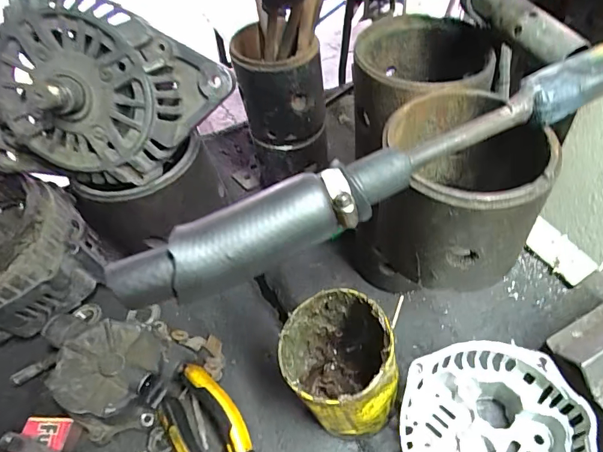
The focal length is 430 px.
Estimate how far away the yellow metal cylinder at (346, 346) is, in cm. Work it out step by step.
Endpoints: (340, 288), (340, 436)
Physical size: about 11.0 cm
Size in pixels = 436 - 288 = 148 px
Depth = focal length * physical size / size in pixels = 430 * 11.0 / 148 = 32.0 cm
